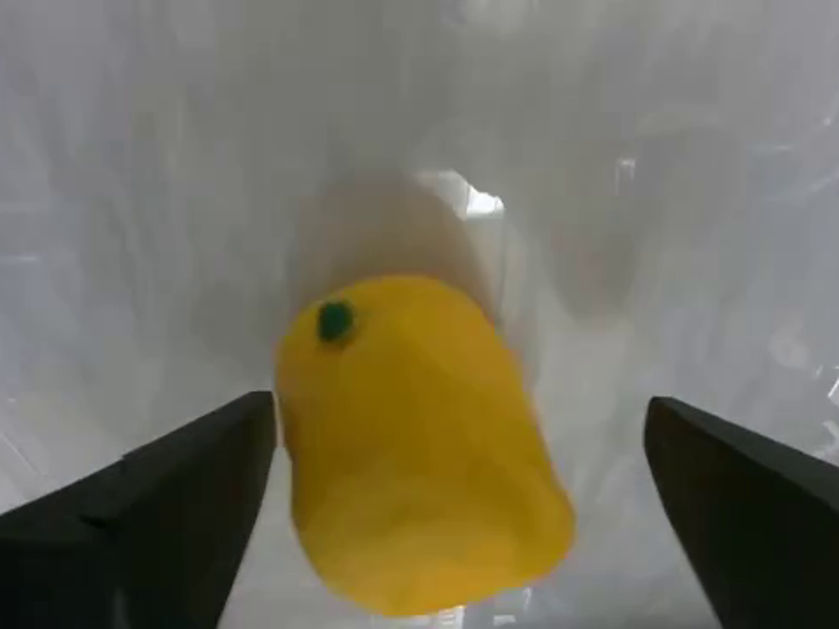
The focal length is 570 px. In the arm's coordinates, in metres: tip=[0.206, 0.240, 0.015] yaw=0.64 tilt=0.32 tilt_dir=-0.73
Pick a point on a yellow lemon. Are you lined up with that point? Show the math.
Yellow lemon: pixel (432, 509)
Going straight down, the gripper lands at: (467, 414)
Error right in the picture: about -0.009 m
Error up in the picture: about 0.001 m
Picture right, in the arm's axes = (cos(yaw), sin(yaw)) = (cos(0.64), sin(0.64)) = (0.802, 0.597)
Picture up, in the arm's axes = (-sin(yaw), cos(yaw)) = (-0.597, 0.802)
Move = error right * picture right + error up * picture up = -0.009 * (0.802, 0.597) + 0.001 * (-0.597, 0.802) = (-0.008, -0.005) m
New position = tip + move = (0.206, 0.240) + (-0.008, -0.005) = (0.198, 0.235) m
Distance to move = sqrt((-0.008)^2 + (-0.005)^2) = 0.009 m
Lined up (within 0.02 m)? 0.009 < 0.02, so yes
